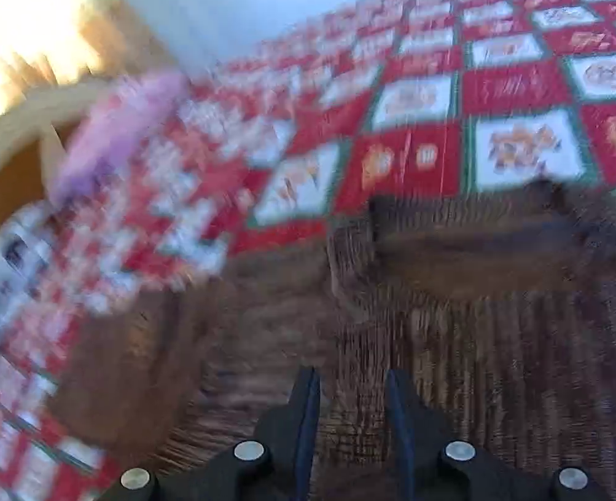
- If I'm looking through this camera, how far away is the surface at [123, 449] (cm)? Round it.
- 24cm
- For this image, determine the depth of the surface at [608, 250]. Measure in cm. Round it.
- 14cm
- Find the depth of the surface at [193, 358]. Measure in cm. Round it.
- 26cm
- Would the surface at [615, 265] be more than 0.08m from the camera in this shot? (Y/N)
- Y
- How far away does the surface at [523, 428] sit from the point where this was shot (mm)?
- 119mm
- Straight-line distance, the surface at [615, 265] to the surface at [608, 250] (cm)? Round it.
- 1cm
